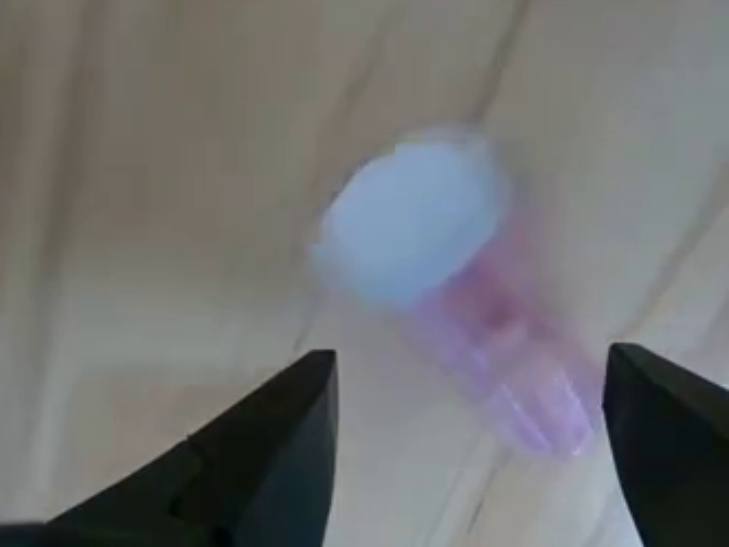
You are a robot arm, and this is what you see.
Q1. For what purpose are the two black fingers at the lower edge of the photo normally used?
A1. Grasping and holding objects

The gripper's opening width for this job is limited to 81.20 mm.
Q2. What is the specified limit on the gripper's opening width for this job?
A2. The gripper's opening width is limited to 81.20 mm.

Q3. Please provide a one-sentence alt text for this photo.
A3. A blurry, translucent pink and purple object with a whitish rounded end is seen on a pale wood-grain surface between two black gripper fingers.

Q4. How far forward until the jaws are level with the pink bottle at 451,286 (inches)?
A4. About 0.9 inches.

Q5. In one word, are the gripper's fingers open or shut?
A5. Open

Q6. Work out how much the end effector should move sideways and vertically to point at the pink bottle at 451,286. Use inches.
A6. Roughly 0.1 inches left and 0.2 inches up.

